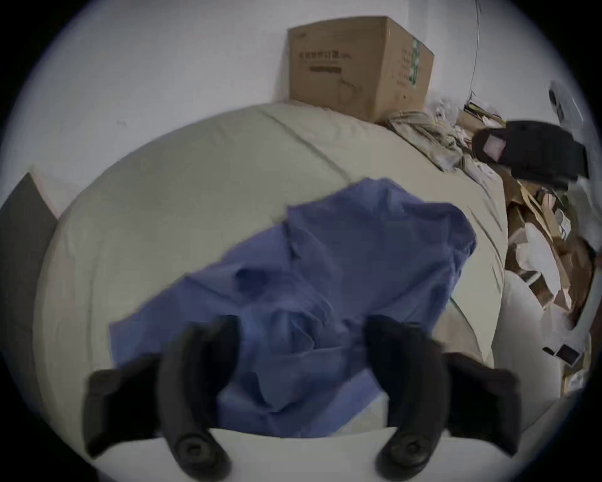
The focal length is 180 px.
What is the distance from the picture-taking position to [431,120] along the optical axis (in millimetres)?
427

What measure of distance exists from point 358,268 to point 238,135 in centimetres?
48.3

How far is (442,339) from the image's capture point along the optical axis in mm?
133

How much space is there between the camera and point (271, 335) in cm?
13.4

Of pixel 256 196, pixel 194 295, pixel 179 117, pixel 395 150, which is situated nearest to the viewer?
pixel 194 295

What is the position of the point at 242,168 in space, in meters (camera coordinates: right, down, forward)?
(-0.113, -0.141, 0.312)

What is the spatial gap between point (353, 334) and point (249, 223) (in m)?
0.176

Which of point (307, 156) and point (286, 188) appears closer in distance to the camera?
point (286, 188)

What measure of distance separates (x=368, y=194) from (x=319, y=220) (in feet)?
0.274

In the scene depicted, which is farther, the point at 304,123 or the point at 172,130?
the point at 172,130

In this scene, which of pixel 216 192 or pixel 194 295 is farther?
pixel 216 192

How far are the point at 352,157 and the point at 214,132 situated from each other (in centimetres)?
45.9

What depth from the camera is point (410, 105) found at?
0.618 m

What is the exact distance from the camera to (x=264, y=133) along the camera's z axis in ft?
1.435

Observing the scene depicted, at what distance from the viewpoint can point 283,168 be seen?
0.308 m

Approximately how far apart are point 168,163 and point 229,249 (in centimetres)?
38.5

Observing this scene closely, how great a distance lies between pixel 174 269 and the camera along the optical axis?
0.586 feet

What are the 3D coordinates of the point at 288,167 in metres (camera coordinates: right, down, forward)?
(-0.024, -0.137, 0.310)

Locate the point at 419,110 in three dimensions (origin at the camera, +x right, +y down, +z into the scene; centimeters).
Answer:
(68.0, -75.2, 68.6)

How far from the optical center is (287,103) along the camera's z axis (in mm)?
769

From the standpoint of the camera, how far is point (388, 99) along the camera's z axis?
0.524 meters

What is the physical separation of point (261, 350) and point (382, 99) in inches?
33.04

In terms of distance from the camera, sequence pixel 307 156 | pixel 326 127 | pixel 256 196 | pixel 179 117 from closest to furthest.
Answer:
pixel 256 196 < pixel 307 156 < pixel 326 127 < pixel 179 117
